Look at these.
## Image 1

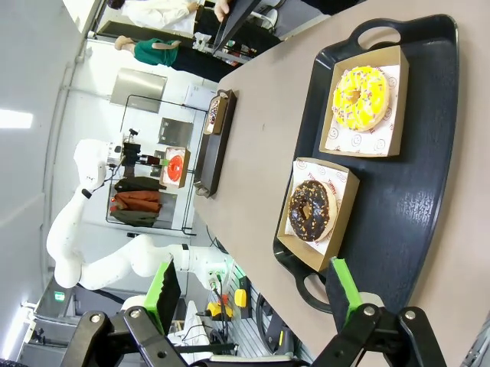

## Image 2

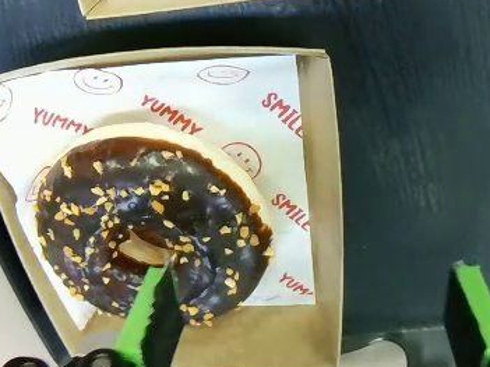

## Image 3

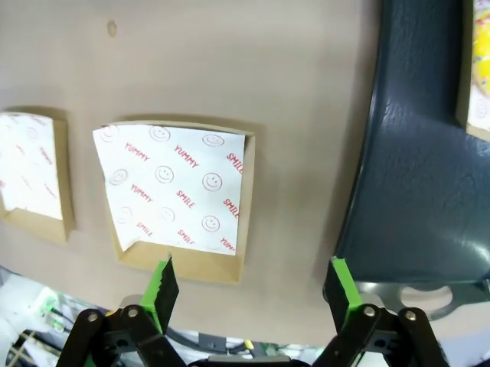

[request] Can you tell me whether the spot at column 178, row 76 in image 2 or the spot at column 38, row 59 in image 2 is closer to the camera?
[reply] the spot at column 178, row 76 in image 2
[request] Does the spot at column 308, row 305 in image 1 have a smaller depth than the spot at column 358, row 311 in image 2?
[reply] no
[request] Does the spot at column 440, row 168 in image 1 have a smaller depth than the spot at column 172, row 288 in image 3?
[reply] no
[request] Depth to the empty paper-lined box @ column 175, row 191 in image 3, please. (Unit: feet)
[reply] 0.8ft
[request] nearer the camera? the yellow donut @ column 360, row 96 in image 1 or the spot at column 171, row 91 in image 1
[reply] the yellow donut @ column 360, row 96 in image 1
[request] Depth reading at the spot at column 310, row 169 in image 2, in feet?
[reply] 0.6ft
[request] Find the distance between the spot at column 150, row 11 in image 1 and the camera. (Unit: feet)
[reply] 6.1ft
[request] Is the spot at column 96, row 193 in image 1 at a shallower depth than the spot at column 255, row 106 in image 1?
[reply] no
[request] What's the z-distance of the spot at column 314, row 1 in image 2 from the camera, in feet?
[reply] 0.6ft
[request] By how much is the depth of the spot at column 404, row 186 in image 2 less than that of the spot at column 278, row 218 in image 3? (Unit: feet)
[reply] 0.2ft
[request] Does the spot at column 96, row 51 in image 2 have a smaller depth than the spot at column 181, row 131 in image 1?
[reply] yes
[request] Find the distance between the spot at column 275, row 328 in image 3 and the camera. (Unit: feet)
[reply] 1.1ft
